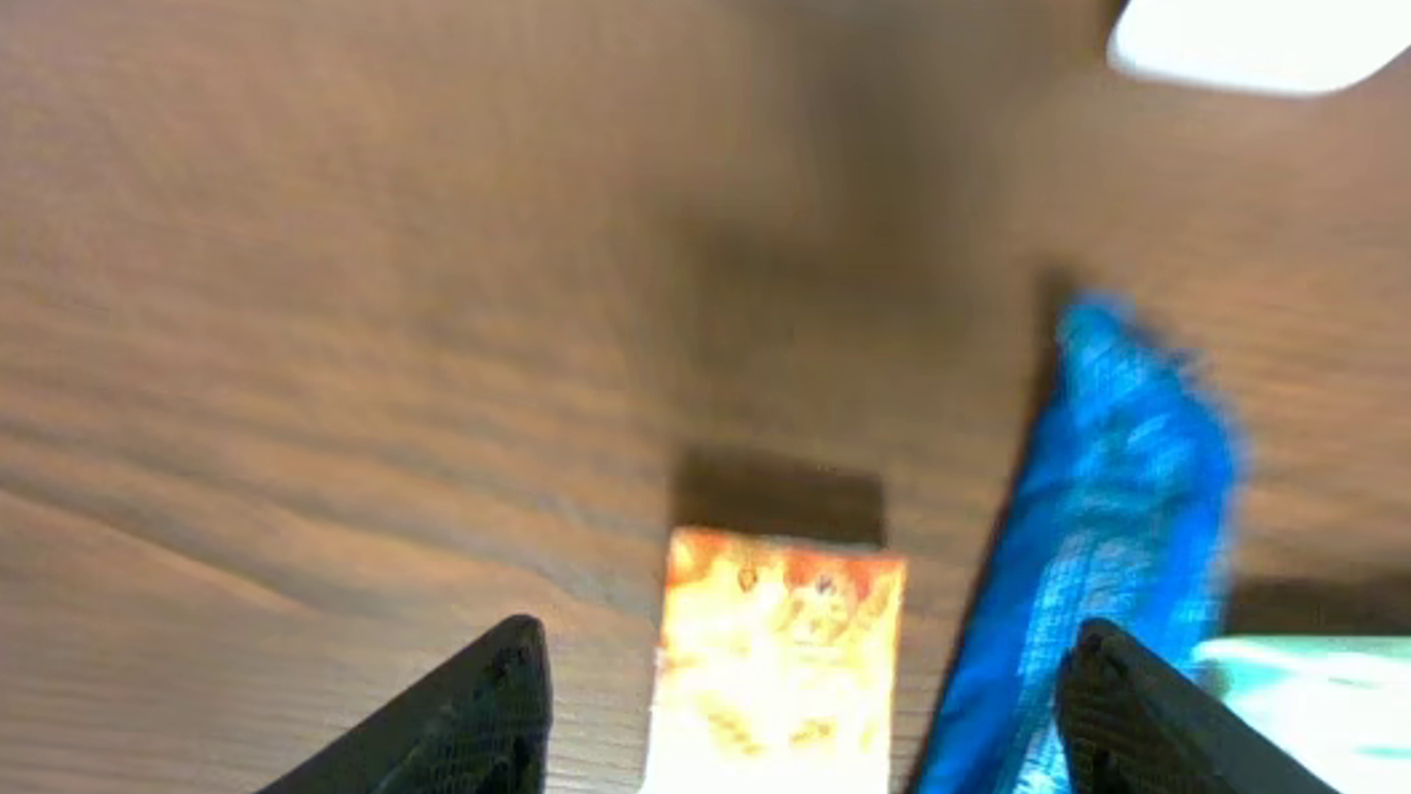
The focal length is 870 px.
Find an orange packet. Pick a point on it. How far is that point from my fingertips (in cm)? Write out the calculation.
Where the fingertips would meet: pixel (793, 668), depth: about 9.5 cm
Orange packet: pixel (768, 760), depth: about 18.8 cm
Forward = object depth - fingertip depth = 18.8 - 9.5 = 9.3 cm
Right of the fingertips: about -0.6 cm
Down from the fingertips: about 5.3 cm
Distance = sqrt(forward^2 + right^2 + down^2) = sqrt(9.3^2 + (-0.6)^2 + 5.3^2) = 10.7 cm
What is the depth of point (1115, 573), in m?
0.205
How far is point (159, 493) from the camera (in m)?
0.215
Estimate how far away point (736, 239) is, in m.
0.245
